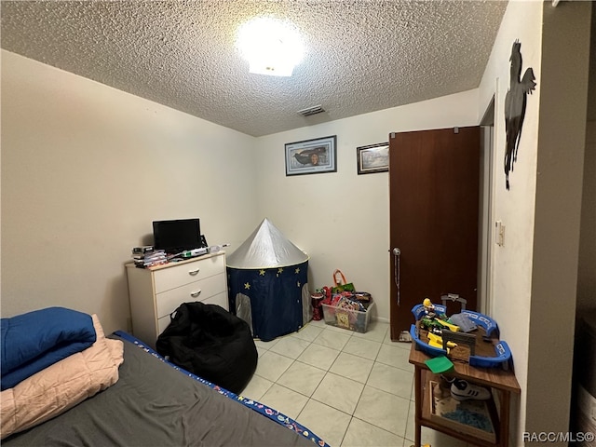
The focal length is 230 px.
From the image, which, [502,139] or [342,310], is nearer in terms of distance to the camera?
[502,139]

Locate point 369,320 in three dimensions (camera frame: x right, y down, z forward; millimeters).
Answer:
(783, 1070, 2572)

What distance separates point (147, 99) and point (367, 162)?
2.23m

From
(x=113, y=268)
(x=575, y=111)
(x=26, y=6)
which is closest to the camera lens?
(x=575, y=111)

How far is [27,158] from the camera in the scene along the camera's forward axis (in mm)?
1482

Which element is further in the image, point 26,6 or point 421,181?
point 421,181

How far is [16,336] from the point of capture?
1.11m

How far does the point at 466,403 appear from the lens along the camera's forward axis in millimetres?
1207

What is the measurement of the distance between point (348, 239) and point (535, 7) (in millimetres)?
2203

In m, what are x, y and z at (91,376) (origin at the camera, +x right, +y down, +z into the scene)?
(-1.02, 0.75, 1.15)

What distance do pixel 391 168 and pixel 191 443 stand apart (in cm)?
225

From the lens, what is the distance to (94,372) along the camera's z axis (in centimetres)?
117

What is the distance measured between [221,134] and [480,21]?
249 centimetres

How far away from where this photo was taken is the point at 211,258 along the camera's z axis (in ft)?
7.36

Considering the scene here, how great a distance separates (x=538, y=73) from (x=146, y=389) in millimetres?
2138

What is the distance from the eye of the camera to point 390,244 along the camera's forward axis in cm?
221

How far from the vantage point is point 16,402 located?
38.1 inches

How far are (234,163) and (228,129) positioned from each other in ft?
1.36

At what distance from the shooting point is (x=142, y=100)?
207 cm

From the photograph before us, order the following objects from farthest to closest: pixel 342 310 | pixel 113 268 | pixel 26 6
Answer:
pixel 342 310 → pixel 113 268 → pixel 26 6

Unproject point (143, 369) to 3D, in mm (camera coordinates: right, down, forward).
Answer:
(-893, 845, 1356)

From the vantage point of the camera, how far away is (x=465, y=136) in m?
1.92

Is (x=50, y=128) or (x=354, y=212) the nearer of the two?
(x=50, y=128)
